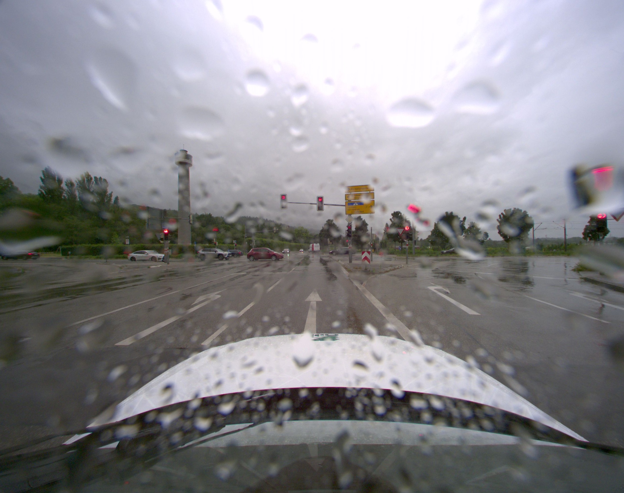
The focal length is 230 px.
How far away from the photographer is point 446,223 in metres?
49.2

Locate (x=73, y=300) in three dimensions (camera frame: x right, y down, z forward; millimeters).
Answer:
(-7543, 1696, 7250)

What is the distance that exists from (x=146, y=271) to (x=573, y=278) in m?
25.6

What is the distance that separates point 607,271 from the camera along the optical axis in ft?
45.8

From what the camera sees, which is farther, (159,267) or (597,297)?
(159,267)

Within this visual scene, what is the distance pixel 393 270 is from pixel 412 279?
9.05ft

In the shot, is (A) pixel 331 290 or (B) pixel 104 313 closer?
(B) pixel 104 313

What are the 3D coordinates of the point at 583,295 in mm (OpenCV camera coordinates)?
(8546, 1607, 7465)

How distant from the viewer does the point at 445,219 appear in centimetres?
4945

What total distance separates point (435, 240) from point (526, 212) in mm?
22970

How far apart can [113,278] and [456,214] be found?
55.9m

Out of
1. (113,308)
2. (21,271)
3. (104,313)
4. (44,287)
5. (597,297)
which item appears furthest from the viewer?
(21,271)

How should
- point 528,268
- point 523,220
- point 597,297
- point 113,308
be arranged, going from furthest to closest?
point 523,220 > point 528,268 > point 597,297 > point 113,308

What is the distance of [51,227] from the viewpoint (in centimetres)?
7805

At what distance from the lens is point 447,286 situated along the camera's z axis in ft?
29.0

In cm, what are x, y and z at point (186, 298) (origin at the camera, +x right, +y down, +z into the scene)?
(-388, 159, 699)

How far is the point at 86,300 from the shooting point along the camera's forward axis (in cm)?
723

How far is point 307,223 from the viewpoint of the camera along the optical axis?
21.5 metres

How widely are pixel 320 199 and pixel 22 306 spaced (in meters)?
18.0

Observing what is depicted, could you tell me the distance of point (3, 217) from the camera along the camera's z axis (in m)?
23.2

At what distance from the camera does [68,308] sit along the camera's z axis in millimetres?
6219

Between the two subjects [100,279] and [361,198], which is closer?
[100,279]

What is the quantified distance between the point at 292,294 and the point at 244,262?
61.1ft
